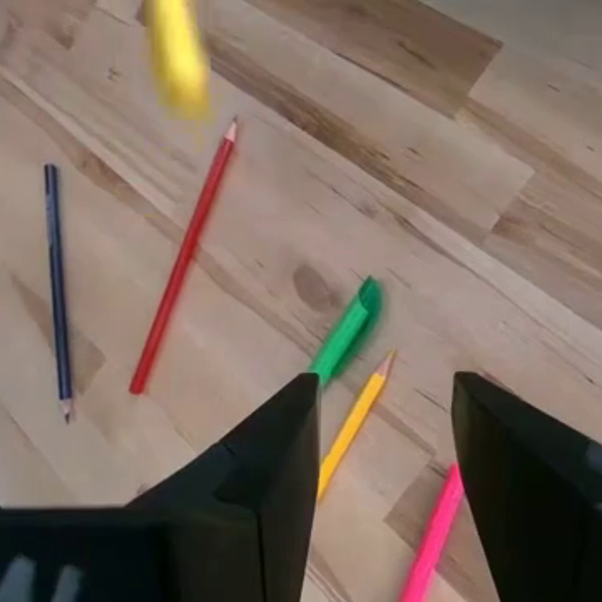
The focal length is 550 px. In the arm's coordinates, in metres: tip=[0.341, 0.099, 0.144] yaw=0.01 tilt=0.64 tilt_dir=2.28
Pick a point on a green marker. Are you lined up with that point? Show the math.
Green marker: at (343, 341)
Spot straight below the gripper: (509, 379)
Gap right in the image ≈ -0.077 m
Gap up in the image ≈ 0.018 m
Image right, in the arm's axes = (cos(yaw), sin(yaw)) = (cos(0.01), sin(0.01)) = (1.000, 0.010)
Image up, in the arm's axes = (-sin(yaw), cos(yaw)) = (-0.010, 1.000)
Move = gap right · image right + gap up · image up = -0.077 · (1.000, 0.010) + 0.018 · (-0.010, 1.000) = (-0.077, 0.017) m
Target = tip + move = (0.341, 0.099) + (-0.077, 0.017) = (0.264, 0.116) m
Length of the move = √((-0.077)² + 0.017²) = 0.079 m
Lined up (within 0.02 m)? 0.079 ≥ 0.02, so no
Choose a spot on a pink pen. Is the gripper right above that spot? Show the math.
Pink pen: at (440, 520)
Spot straight below the gripper: (509, 379)
Gap right in the image ≈ -0.032 m
Gap up in the image ≈ -0.064 m
Image right, in the arm's axes = (cos(yaw), sin(yaw)) = (cos(0.01), sin(0.01)) = (1.000, 0.010)
Image up, in the arm's axes = (-sin(yaw), cos(yaw)) = (-0.010, 1.000)
Move = gap right · image right + gap up · image up = -0.032 · (1.000, 0.010) + (-0.064) · (-0.010, 1.000) = (-0.031, -0.064) m
Target = tip + move = (0.341, 0.099) + (-0.031, -0.064) = (0.310, 0.035) m
Length of the move = √((-0.031)² + (-0.064)²) = 0.071 m
Lined up (within 0.02 m)? 0.071 ≥ 0.02, so no
